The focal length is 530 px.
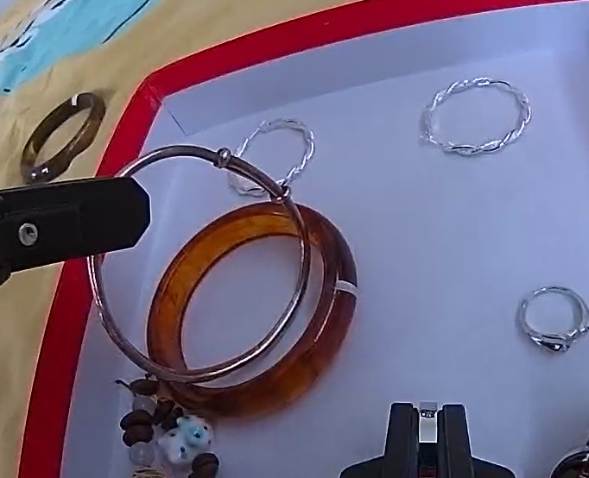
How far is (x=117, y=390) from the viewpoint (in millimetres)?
180

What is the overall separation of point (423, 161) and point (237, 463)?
0.117 m

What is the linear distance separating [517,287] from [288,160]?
10.7 cm

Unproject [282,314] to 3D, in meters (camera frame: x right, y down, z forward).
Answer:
(-0.004, 0.023, 0.162)

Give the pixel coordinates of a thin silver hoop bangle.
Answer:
(107, 318)

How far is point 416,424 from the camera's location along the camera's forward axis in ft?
0.348

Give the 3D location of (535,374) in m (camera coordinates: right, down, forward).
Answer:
(0.060, 0.035, 0.122)

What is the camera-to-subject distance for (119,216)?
0.436 feet

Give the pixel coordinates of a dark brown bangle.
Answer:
(65, 136)

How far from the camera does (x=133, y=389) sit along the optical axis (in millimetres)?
174

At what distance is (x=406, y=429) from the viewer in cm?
10.3

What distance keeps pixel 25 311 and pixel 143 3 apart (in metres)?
0.326

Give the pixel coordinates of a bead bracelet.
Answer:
(168, 473)

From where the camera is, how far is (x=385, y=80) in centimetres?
21.5

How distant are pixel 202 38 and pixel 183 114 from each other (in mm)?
103

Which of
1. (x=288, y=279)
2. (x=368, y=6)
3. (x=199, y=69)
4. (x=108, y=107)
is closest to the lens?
(x=288, y=279)

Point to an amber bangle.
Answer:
(328, 335)

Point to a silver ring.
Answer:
(554, 322)

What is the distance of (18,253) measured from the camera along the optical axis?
0.105 m

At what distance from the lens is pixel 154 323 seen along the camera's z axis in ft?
0.580

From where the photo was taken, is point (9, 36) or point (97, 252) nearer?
point (97, 252)

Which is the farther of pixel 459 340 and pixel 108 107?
pixel 108 107
